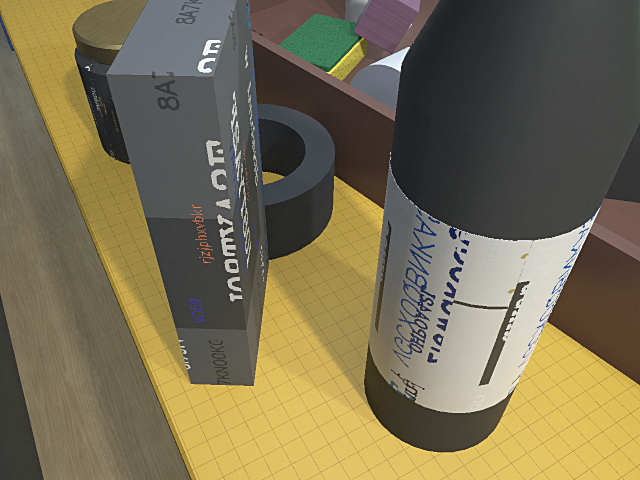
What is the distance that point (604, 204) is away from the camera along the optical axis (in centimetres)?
42.2

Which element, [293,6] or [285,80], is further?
[293,6]

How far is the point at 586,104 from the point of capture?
157 mm

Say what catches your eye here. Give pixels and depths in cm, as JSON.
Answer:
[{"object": "box", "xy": [199, 175], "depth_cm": 21.4}]

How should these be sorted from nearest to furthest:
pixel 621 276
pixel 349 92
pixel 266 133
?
1. pixel 621 276
2. pixel 349 92
3. pixel 266 133

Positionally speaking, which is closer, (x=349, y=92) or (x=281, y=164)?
(x=349, y=92)

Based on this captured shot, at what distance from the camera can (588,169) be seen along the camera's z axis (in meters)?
0.169

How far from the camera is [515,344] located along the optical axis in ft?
0.757

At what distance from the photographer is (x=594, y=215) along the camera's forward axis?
19.4 centimetres

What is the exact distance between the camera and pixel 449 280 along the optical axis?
0.206 metres

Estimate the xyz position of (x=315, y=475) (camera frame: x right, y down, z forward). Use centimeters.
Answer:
(-0.2, 11.4, 28.3)

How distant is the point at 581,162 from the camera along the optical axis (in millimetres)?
165

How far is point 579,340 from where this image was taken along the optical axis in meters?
0.338

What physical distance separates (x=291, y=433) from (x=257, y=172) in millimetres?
136

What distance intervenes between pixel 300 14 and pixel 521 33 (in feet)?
1.745

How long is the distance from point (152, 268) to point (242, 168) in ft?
0.502

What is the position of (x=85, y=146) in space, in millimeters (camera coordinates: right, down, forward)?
(-189, -75, 470)

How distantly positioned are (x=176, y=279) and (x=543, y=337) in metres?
0.216
